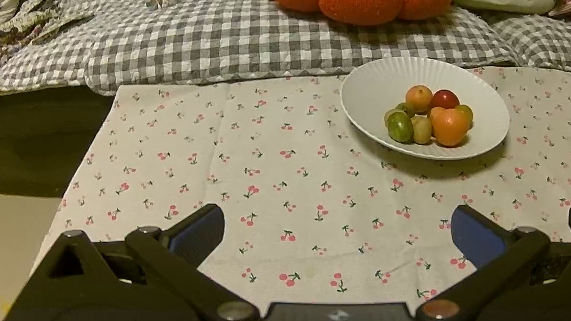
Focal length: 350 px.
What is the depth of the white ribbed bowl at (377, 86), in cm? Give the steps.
Physical span ≈ 21.0 cm
Opposite edges: (341, 86), (508, 128)
Apparent span = √((508 - 341)² + (128 - 86)²) = 172 px
Depth = focal length · physical span / apparent span = 350 · 21.0 / 172 = 42.7 cm
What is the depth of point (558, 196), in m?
0.338
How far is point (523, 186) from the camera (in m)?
0.353
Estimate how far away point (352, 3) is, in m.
0.488
